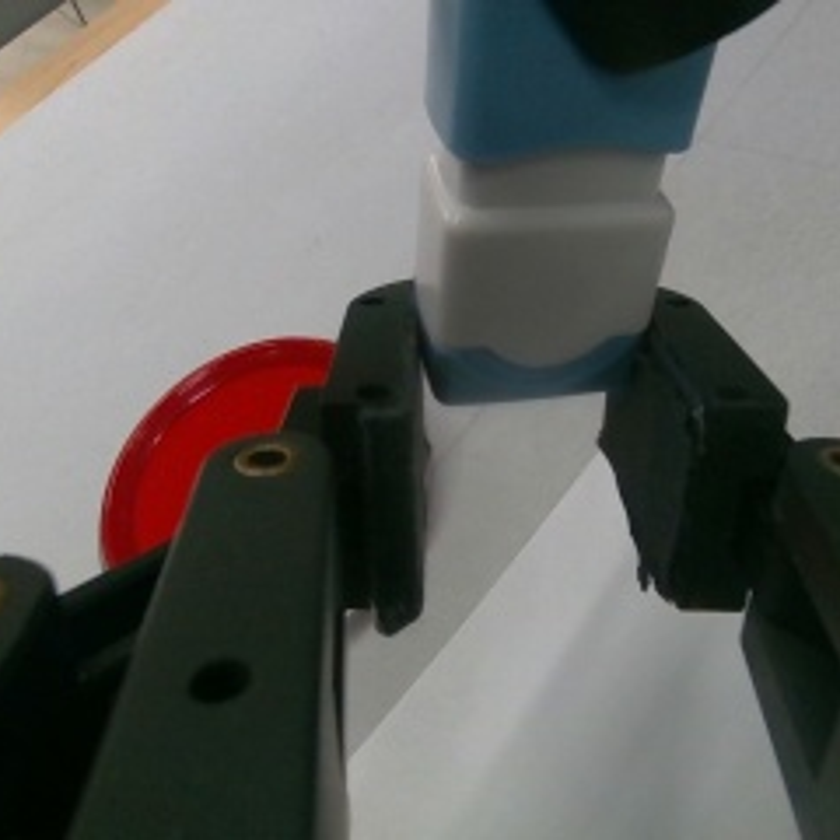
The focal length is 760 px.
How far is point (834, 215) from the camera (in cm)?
19.1
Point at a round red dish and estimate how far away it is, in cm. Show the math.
Location: (225, 404)
Endpoints: (102, 531), (292, 340)
Size in the image = √((292 - 102)² + (531 - 340)²) = 269 px
Physical size ≈ 6.4 cm
Distance = focal length × physical size / size in the image = 760 × 6.4 / 269 = 18.1 cm
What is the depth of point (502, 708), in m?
0.145
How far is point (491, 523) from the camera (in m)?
0.168
